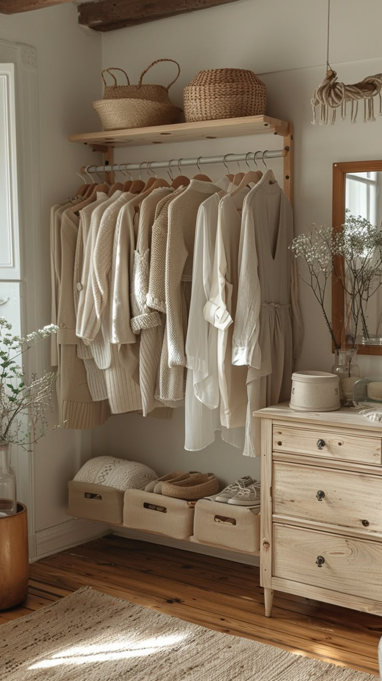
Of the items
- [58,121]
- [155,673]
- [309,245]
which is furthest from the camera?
[58,121]

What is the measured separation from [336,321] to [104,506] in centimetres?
143

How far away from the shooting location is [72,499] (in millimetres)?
3711

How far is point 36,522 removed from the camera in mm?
3619

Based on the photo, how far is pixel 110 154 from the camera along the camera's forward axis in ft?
12.8

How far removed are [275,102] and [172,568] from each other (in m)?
2.20

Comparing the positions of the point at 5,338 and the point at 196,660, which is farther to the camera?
the point at 5,338

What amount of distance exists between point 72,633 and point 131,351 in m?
1.21

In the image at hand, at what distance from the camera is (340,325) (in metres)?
3.24

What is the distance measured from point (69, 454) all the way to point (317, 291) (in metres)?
1.52

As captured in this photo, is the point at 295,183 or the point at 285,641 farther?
the point at 295,183

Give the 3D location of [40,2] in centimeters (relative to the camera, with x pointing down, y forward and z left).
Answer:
(-140, 308, 62)

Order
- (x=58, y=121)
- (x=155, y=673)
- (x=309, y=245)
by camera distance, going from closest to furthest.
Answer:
(x=155, y=673) < (x=309, y=245) < (x=58, y=121)

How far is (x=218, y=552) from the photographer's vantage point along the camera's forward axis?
3.65 m

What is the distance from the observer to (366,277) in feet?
10.2

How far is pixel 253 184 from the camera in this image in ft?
10.6

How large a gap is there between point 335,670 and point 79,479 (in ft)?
5.32

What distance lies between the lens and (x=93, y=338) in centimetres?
340

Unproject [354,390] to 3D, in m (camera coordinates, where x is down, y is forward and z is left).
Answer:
(0.19, 2.92, -0.64)

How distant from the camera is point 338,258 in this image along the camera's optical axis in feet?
10.5

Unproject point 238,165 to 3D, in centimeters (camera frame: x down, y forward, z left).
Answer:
(-81, 347, -22)

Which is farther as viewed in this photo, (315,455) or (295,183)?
(295,183)

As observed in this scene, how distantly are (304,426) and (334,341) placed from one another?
486 mm
